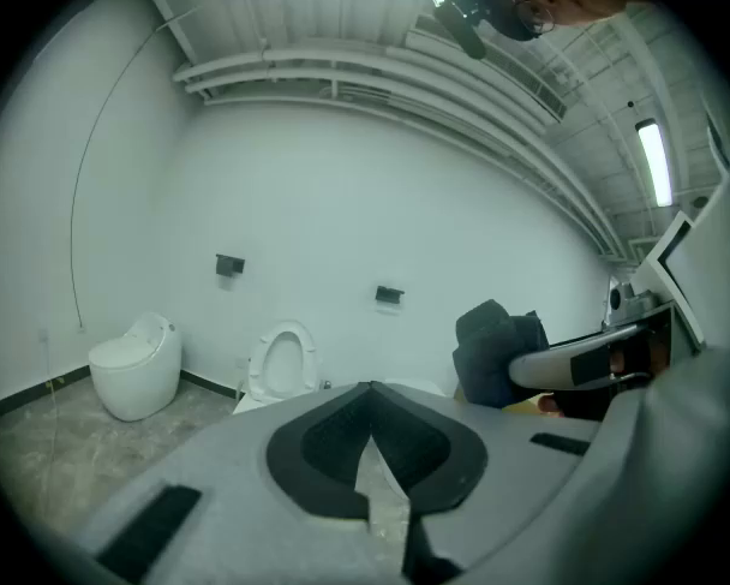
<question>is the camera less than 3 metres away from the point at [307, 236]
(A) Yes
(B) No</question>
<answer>(A) Yes</answer>
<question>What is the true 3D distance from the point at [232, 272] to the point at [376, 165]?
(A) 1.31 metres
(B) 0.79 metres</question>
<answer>(A) 1.31 metres</answer>
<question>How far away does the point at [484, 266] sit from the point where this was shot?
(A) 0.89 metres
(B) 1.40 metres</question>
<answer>(B) 1.40 metres</answer>
